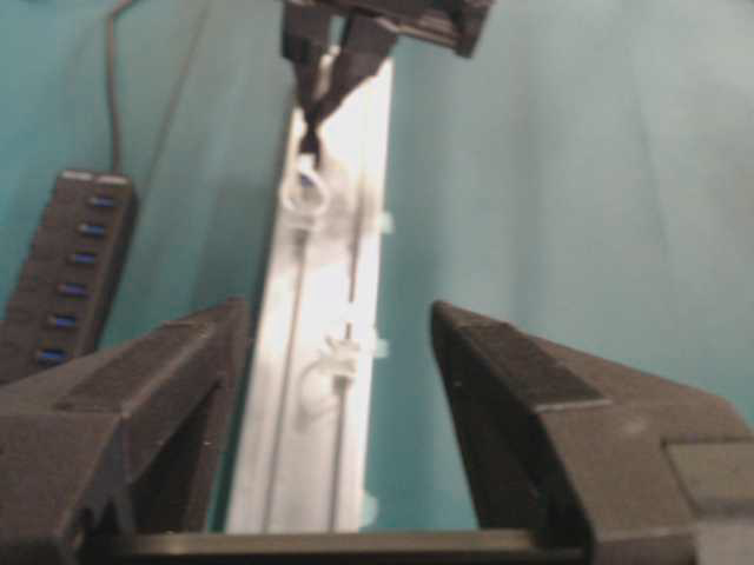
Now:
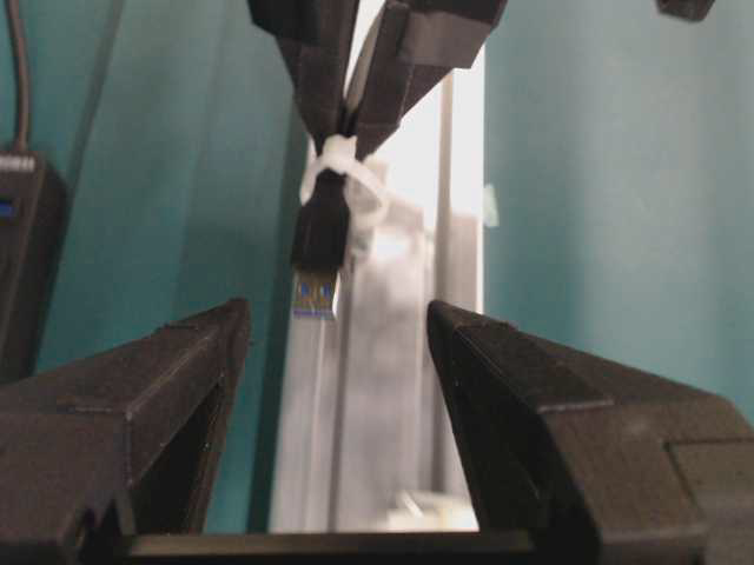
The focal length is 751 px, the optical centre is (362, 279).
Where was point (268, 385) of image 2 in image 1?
[254, 304]
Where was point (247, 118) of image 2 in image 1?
[249, 171]
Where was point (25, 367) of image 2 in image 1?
[114, 286]
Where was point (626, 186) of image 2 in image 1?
[464, 219]
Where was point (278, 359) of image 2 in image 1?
[261, 292]
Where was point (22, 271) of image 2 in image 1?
[118, 233]
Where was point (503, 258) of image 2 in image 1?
[392, 250]
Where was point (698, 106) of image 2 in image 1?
[508, 182]
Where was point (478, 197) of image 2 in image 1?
[378, 211]
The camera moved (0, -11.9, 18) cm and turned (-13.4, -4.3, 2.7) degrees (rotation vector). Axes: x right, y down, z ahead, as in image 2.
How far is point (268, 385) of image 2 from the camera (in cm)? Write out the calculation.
In image 1: (254, 304)
Lens distortion: small
With the camera's turn undone = (254, 304) rotated by (13.4, 4.3, -2.7) degrees = (307, 131)
Parallax in y = 131 − 385 = -254 px
Pixels from centre = 131 − 279 = -148 px
Depth = (focal length × move down − pixels from centre × move ahead) / parallax = (751 × (-11.9) − (-148) × 18) / (-254) = (-8936.9 − (-2664)) / (-254) = -6272.9 / (-254) = 24.7 cm
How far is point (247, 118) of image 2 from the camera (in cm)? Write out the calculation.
In image 1: (249, 171)
Lens distortion: small
With the camera's turn undone = (249, 171) rotated by (13.4, 4.3, -2.7) degrees = (292, -12)
Parallax in y = -12 − 118 = -130 px
Pixels from centre = -12 − 279 = -291 px
Depth = (focal length × move down − pixels from centre × move ahead) / parallax = (751 × (-11.9) − (-291) × 18) / (-130) = (-8936.9 − (-5238)) / (-130) = -3698.9 / (-130) = 28.5 cm
